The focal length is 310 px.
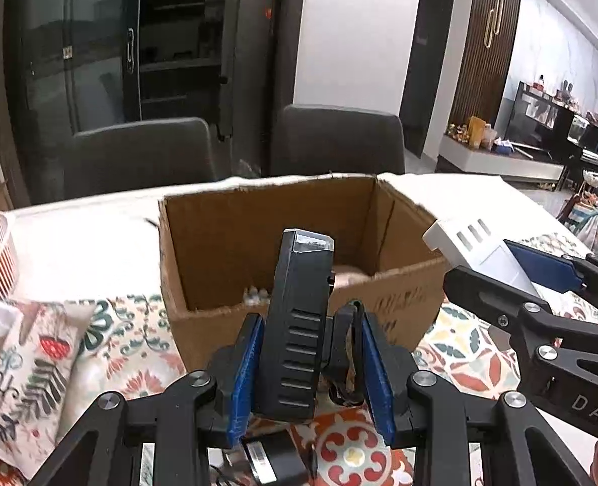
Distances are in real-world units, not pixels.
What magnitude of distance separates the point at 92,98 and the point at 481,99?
10.150 feet

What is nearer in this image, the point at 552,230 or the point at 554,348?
the point at 554,348

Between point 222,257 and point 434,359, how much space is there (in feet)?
0.863

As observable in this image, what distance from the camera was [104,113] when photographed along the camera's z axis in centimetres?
118.7

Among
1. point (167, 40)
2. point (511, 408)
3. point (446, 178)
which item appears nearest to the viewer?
point (511, 408)

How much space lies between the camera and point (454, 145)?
2.400 m

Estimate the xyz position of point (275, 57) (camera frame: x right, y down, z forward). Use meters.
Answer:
(-0.121, -0.880, 1.278)

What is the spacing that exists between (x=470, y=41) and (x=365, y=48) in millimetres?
1633

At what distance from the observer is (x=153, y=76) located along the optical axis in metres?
2.549

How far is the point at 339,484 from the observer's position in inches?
8.06

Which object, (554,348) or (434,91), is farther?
(434,91)

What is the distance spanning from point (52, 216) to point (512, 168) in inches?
130.80

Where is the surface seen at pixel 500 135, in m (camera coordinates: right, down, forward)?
(2.112, -1.145, 2.625)

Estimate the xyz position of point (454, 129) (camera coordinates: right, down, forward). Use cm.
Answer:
(140.7, -103.7, 243.4)

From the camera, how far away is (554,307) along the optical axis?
382 millimetres

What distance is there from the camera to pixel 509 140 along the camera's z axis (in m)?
2.622

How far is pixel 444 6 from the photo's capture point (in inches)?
82.23

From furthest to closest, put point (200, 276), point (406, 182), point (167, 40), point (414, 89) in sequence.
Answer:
point (414, 89) → point (167, 40) → point (406, 182) → point (200, 276)

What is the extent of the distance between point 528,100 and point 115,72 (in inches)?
141.03

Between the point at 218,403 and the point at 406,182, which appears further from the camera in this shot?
the point at 406,182

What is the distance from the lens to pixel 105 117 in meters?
1.201

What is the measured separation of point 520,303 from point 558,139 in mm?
4303

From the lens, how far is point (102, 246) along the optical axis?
1.393ft
